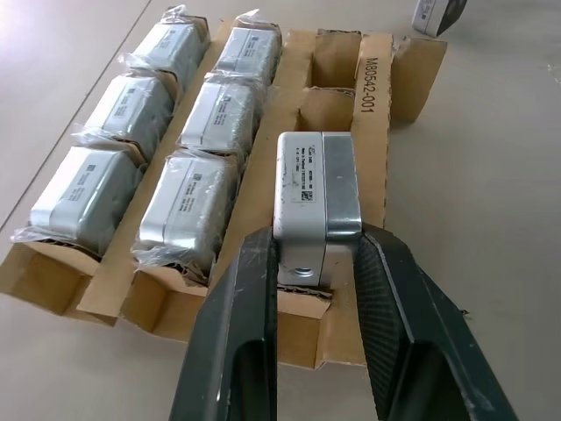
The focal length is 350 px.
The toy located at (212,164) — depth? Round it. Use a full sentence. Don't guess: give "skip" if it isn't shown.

skip

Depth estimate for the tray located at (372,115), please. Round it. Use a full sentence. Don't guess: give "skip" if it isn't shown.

The tray located at (372,115) sits 6 inches from the camera.

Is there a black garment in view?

No

